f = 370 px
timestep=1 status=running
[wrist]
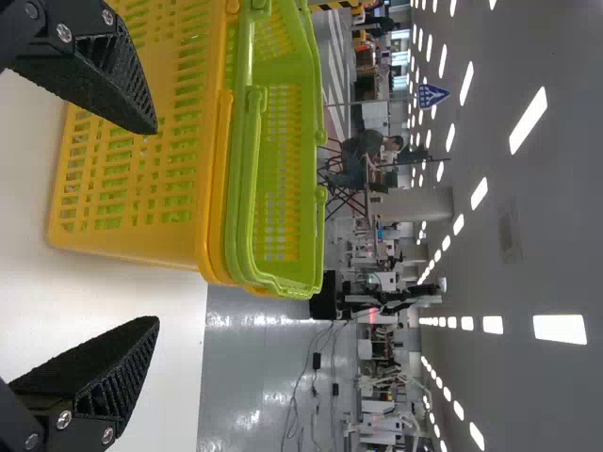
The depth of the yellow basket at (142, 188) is 0.3 m.
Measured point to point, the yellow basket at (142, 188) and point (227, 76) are 0.1 m apart.
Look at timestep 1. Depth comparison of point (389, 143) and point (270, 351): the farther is point (389, 143).
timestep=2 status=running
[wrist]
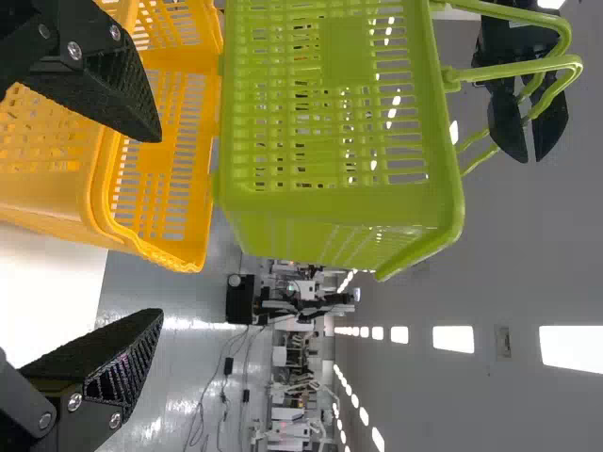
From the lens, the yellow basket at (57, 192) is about 0.3 m away.
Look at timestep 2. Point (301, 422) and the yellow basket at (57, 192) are 7.4 m apart.
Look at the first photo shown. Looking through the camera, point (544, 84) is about 4.0 m away.
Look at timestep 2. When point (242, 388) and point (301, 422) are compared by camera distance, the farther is point (301, 422).
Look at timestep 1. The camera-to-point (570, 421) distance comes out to 3.7 m.
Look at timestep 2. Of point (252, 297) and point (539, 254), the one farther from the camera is point (252, 297).
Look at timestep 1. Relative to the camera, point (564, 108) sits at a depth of 3.6 m.
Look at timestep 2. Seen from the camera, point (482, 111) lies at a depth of 3.9 m.
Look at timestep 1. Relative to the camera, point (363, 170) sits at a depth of 4.8 m.
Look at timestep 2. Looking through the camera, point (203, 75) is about 0.6 m away.
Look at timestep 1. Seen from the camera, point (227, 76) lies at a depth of 0.3 m.
